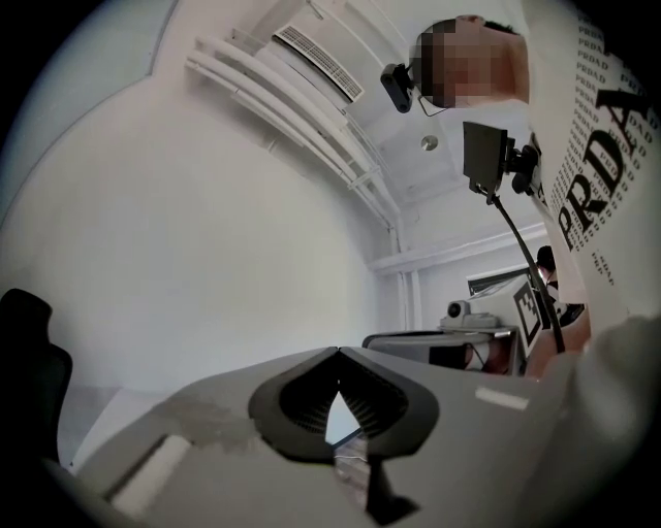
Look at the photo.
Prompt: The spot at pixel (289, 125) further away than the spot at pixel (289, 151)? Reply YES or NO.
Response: NO

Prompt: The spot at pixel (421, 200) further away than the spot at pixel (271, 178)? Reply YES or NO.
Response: YES

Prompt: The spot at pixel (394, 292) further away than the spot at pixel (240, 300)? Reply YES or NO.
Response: YES

